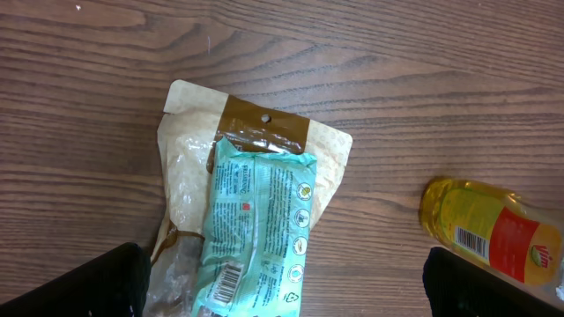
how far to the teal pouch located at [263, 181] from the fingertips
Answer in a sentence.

From the end effector fingertips to the teal pouch it is 10.7 cm.

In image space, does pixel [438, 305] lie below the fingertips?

Yes.

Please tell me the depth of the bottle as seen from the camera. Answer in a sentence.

The distance between the lens and the bottle is 20.0 cm.

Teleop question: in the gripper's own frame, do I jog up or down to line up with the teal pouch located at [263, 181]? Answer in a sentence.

To aim directly at the teal pouch located at [263, 181], the end effector must shift, in its own frame, down.

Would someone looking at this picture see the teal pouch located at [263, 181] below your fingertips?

No.

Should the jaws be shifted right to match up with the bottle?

Yes.

